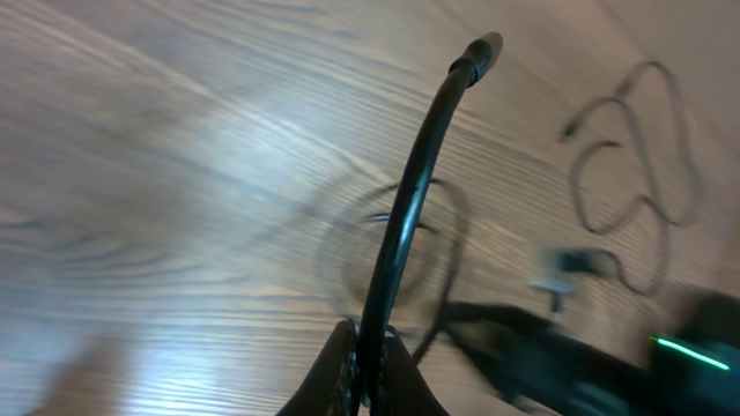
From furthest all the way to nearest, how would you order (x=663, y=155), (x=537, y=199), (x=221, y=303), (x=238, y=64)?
(x=663, y=155)
(x=537, y=199)
(x=221, y=303)
(x=238, y=64)

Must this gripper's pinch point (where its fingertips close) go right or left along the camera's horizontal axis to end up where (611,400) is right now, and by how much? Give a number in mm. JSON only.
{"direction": "right", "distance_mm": 158}

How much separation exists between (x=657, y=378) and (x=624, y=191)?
1.636 ft

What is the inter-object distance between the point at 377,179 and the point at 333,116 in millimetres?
88

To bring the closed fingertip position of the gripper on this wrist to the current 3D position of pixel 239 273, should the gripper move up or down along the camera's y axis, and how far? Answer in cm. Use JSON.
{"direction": "down", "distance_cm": 3.3}

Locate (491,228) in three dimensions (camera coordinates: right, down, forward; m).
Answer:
(0.170, 0.027, 0.528)

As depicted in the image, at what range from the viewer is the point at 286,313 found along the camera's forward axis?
0.414 m

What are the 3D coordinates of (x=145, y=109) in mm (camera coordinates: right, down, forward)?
(-200, -88, 330)

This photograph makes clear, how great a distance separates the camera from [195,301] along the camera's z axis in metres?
0.371

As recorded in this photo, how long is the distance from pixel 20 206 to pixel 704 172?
1071 mm

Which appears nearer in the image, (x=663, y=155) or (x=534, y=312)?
(x=534, y=312)

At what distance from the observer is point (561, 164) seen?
57.1 cm

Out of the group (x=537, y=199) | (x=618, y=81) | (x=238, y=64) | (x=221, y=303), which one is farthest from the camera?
(x=618, y=81)

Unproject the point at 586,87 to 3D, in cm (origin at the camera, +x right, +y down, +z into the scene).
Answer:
(33.1, -18.7, 57.3)

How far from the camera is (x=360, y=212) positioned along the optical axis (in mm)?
435

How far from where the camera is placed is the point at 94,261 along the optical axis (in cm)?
32.9

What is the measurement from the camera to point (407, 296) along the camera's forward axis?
1.579 feet

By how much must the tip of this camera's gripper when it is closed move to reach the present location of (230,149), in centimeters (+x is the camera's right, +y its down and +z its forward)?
(-13.6, -9.1, 27.0)

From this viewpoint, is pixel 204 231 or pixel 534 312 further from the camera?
pixel 534 312

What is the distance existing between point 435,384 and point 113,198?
45.1 cm

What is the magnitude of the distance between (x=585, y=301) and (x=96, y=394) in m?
0.696

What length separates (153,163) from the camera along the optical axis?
33.8 centimetres

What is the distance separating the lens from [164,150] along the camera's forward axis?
0.341 metres

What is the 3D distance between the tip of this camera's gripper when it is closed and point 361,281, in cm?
35.7

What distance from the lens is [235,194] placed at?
1.222ft

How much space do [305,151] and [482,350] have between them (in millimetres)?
254

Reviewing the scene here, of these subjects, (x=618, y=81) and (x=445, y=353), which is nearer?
(x=445, y=353)
